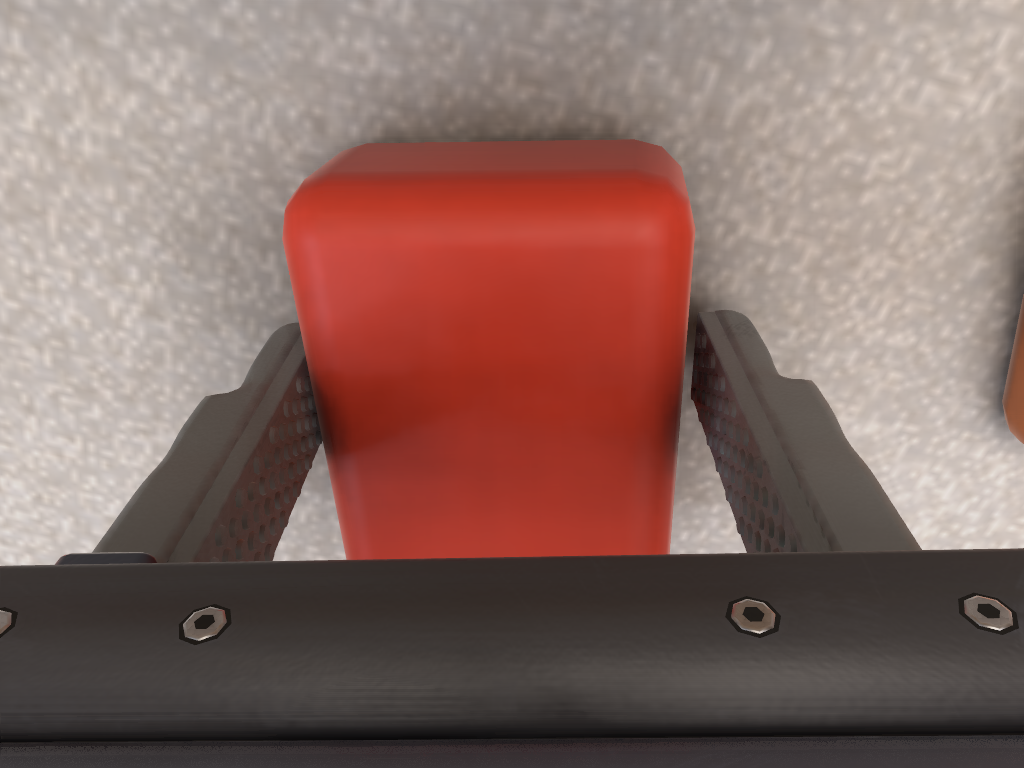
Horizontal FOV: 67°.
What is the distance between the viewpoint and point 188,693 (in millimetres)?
65

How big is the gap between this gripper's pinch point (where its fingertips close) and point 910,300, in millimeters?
87

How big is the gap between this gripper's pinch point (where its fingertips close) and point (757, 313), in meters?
0.06

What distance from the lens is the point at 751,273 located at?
0.16 m

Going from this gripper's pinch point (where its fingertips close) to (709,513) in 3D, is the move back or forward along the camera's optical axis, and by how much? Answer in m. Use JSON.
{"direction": "forward", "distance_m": 0.032}

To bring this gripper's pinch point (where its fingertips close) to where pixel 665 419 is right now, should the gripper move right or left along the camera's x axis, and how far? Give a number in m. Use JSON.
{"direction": "right", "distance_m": 0.027}

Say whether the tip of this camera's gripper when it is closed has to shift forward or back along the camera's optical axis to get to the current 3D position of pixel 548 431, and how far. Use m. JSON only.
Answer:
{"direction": "back", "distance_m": 0.027}

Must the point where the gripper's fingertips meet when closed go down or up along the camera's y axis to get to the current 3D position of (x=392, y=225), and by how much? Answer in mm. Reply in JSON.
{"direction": "up", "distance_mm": 20}

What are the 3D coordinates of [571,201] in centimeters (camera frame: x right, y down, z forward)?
(0.9, -2.8, 11.8)

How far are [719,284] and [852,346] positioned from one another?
0.04 m

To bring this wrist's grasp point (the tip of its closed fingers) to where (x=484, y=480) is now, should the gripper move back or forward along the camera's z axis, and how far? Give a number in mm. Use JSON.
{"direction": "back", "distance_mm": 20}

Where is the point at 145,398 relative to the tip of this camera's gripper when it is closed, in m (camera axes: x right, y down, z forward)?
(-0.087, 0.009, 0.019)

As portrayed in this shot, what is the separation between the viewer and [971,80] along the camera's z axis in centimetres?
14.3

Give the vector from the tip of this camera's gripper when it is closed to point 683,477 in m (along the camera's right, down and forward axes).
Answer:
(0.043, 0.029, 0.026)

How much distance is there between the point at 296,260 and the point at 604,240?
0.05 metres

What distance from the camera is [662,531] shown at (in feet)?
0.49

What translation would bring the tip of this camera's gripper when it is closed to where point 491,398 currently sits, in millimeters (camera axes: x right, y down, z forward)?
(-3, 8, -29)

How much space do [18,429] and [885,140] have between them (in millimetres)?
206

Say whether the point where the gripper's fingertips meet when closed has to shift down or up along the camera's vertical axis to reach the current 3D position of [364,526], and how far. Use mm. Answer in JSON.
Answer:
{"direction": "down", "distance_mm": 34}

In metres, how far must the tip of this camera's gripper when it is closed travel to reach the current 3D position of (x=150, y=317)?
0.08
